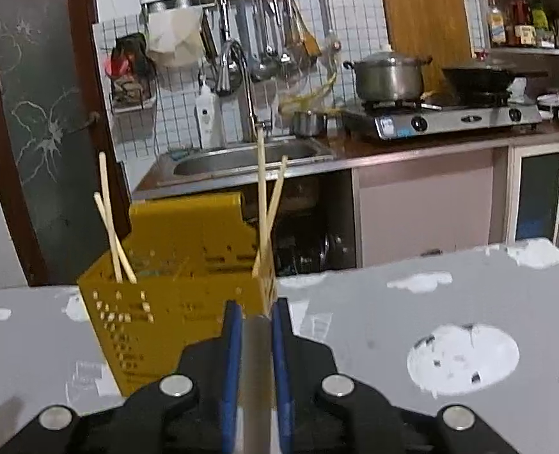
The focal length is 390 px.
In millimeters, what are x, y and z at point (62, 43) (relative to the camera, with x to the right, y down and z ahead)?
(-891, -755, 1328)

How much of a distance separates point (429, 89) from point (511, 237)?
2.384ft

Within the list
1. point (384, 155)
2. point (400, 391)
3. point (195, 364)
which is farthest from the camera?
point (384, 155)

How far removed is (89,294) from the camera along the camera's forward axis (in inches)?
11.37

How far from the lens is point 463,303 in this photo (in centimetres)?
40.1

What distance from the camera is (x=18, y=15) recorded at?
1.241 metres

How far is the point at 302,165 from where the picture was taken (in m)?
1.058

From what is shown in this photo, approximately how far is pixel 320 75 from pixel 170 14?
0.639m

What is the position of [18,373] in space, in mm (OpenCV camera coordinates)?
(-291, 171, 353)

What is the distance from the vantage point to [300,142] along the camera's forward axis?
1.363 metres

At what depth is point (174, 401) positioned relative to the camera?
0.073m

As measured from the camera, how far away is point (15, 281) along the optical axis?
1.641 meters

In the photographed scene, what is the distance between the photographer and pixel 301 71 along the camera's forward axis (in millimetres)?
1476

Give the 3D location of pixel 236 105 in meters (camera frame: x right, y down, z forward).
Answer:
(-0.167, -0.477, 1.498)

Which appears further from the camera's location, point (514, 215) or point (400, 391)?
point (514, 215)

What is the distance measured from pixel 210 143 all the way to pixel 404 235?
805 millimetres

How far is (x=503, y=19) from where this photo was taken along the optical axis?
1466 mm

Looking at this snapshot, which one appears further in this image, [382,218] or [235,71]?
[235,71]

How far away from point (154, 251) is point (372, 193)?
2.955 ft

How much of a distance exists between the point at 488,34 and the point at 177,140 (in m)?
1.554

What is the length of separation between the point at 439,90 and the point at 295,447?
1.784 metres

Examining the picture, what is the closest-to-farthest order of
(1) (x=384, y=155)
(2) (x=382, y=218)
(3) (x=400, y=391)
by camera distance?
1. (3) (x=400, y=391)
2. (1) (x=384, y=155)
3. (2) (x=382, y=218)

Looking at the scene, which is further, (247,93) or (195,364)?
(247,93)
